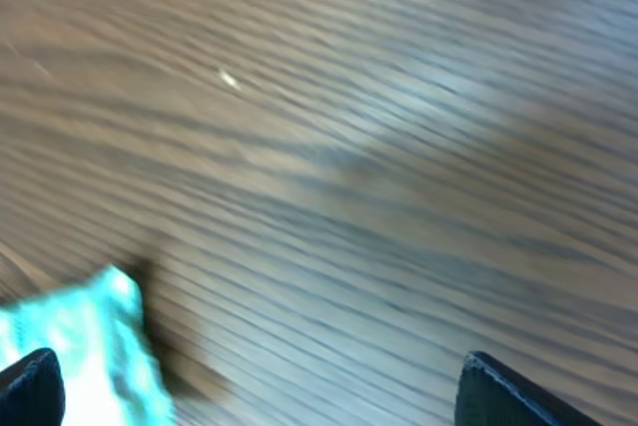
Do you know how far the fingertips are from the green packet? Reply in plain English. -> roughly 16.6 centimeters
